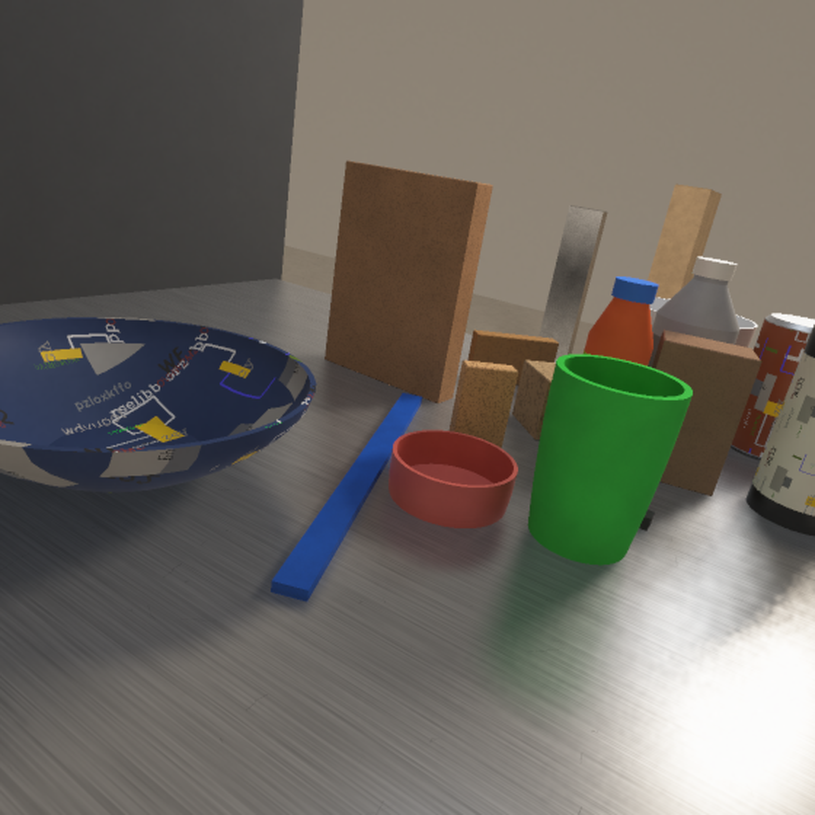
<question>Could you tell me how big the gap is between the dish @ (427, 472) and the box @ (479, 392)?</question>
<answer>Around 0.6 inches</answer>
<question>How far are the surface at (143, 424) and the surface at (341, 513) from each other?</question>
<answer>Around 6.6 inches</answer>
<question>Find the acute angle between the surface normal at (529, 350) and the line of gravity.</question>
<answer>Around 90 degrees</answer>
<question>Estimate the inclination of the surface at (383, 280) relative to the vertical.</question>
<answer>Around 0 degrees</answer>
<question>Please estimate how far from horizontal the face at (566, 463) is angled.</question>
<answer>Around 86 degrees</answer>
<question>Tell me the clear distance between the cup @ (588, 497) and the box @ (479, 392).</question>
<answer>Around 2.3 inches</answer>
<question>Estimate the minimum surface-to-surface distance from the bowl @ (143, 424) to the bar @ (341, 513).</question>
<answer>Around 1.8 inches</answer>
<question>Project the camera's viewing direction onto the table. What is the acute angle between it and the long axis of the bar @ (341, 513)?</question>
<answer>Around 9 degrees</answer>
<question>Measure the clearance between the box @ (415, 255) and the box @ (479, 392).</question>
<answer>Around 3.9 inches</answer>
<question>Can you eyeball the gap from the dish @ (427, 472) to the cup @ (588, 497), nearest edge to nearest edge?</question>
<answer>Around 0.4 inches</answer>
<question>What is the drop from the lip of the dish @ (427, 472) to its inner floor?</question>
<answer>Around 1.0 inches</answer>
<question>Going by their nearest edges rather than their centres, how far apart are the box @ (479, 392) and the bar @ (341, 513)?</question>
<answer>Around 1.4 inches</answer>
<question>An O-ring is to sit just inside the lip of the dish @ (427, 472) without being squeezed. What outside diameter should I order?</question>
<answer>Around 2.9 inches</answer>
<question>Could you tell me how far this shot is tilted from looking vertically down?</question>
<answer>Around 69 degrees</answer>
